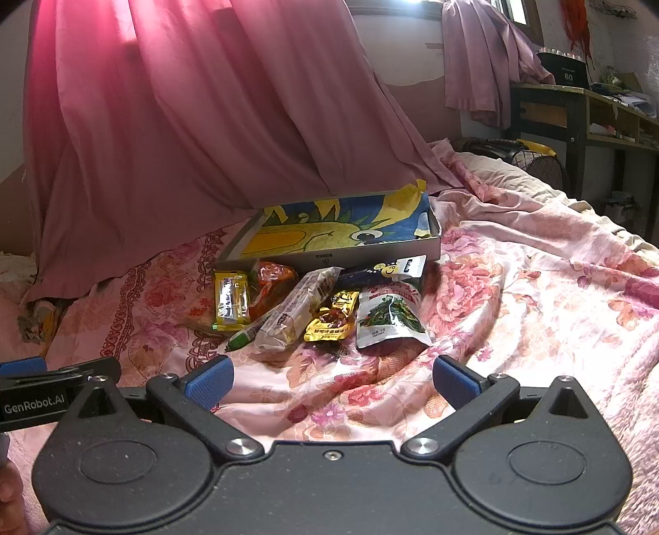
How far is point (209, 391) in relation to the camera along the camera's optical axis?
10.3 cm

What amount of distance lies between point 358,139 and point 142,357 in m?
0.732

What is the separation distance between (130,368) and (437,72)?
3.623 ft

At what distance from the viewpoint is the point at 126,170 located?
0.619m

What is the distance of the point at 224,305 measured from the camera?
40.1cm

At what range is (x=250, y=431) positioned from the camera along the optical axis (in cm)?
26.5

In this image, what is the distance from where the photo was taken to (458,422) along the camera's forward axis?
6.5cm

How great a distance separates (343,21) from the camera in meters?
0.537

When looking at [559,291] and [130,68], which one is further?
[130,68]

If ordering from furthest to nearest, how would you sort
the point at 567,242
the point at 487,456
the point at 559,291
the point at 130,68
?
the point at 130,68 → the point at 567,242 → the point at 559,291 → the point at 487,456

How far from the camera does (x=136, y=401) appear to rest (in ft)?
0.248

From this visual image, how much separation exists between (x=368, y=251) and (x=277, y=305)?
0.145m

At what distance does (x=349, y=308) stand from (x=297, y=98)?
58.9 cm

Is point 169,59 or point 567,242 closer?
point 567,242

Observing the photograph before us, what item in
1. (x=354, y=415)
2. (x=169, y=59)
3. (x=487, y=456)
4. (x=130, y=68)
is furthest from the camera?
(x=130, y=68)

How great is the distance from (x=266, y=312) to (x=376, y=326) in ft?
0.480

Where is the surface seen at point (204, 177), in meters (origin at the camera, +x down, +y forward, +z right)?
(-0.279, 0.727, -0.340)

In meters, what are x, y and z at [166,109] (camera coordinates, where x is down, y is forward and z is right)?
(-0.412, 0.560, -0.393)

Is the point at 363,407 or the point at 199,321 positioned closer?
the point at 363,407

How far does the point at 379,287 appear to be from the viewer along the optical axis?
1.290ft

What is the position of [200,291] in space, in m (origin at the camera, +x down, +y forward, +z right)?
(0.013, 0.474, -0.218)

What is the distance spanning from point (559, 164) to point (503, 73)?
37.7cm

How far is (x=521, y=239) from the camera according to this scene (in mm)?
459
